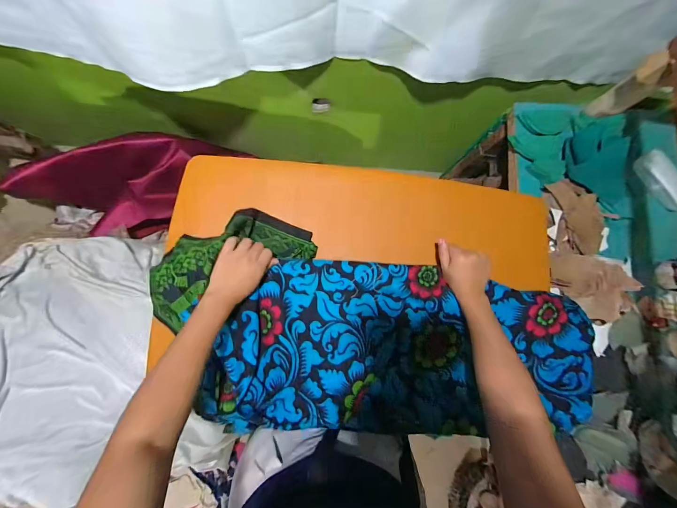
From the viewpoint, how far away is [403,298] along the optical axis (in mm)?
531

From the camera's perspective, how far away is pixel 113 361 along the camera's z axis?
61.4 cm

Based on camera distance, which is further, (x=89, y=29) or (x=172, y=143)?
(x=172, y=143)

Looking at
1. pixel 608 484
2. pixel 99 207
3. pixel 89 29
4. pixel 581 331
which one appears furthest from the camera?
pixel 99 207

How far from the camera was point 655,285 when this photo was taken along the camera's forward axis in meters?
0.741

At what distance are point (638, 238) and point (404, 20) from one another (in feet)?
2.658

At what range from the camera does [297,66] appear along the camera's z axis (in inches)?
28.23

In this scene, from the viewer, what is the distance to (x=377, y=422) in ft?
1.699

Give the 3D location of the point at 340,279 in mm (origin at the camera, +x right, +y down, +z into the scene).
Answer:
(4, 45, 511)

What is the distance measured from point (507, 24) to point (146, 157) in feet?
3.640

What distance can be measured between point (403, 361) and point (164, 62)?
77.5 centimetres

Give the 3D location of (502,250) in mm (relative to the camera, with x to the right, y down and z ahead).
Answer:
(379, -7, 674)

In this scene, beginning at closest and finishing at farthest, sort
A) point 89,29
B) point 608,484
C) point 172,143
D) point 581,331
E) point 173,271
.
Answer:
point 173,271
point 581,331
point 89,29
point 608,484
point 172,143

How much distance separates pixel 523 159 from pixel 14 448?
48.06 inches

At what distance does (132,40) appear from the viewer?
55.5 cm

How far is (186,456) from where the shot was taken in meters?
0.697

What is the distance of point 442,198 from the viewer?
748 mm

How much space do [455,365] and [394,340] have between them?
0.395 ft

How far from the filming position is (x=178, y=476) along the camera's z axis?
3.738ft

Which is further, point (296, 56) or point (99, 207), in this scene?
point (99, 207)

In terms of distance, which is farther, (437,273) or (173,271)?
(437,273)

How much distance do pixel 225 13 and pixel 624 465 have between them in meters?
1.245

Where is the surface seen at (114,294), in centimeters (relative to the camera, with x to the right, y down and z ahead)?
(-51.3, 9.3, 66.8)
